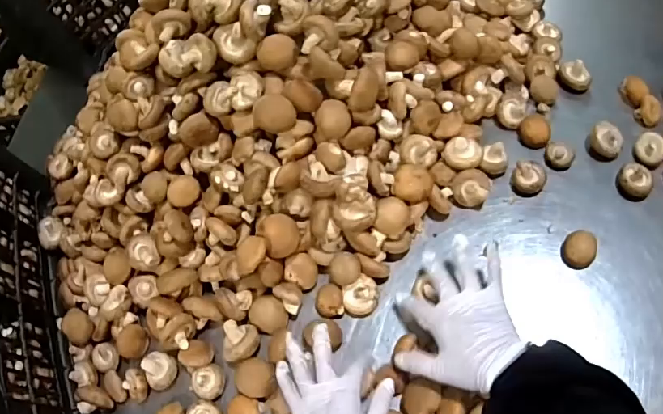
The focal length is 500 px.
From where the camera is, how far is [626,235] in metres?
0.512

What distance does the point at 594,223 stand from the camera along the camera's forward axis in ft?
1.726

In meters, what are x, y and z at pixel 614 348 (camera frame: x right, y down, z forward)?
(0.305, 0.140, 0.454)

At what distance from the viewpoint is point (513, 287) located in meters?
0.519

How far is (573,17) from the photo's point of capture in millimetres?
672

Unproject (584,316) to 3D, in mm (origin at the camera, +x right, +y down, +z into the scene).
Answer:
(276, 111, 482)

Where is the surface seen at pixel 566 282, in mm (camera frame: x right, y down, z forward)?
(261, 76, 504)

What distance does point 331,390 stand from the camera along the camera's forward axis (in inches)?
17.99

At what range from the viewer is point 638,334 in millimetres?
454

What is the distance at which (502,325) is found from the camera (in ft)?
1.396

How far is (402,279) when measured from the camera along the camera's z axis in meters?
0.554

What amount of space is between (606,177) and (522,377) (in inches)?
12.52

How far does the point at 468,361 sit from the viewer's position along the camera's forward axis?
1.312 feet
